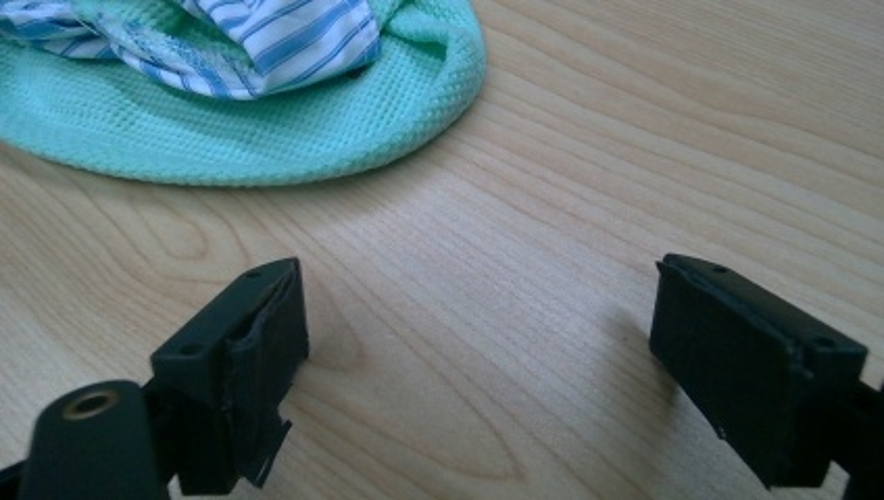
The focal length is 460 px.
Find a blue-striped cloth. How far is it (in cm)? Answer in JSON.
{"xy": [305, 40], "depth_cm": 12.3}
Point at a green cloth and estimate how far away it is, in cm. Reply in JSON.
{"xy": [124, 128], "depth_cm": 13.0}
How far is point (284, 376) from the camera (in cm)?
7.7
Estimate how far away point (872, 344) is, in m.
0.105
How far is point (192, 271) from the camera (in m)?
0.112
